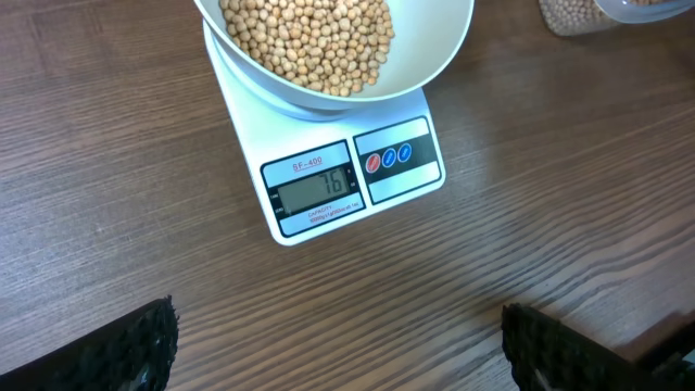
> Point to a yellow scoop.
No yellow scoop in this image
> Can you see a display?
Yes
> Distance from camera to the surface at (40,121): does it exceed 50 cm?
No
